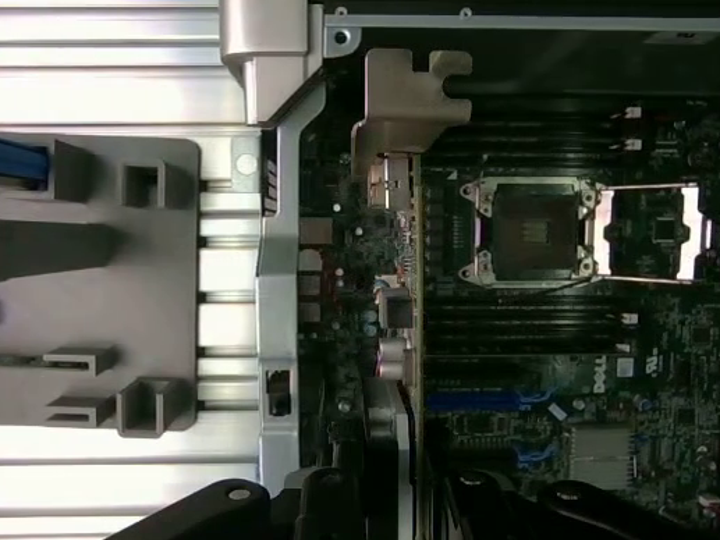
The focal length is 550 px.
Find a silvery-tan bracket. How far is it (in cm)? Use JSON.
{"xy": [270, 29], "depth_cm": 21.7}
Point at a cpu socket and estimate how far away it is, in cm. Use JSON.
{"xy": [534, 224], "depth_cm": 37.3}
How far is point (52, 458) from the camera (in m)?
0.401
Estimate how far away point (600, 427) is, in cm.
38.1
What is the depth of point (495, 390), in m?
0.382
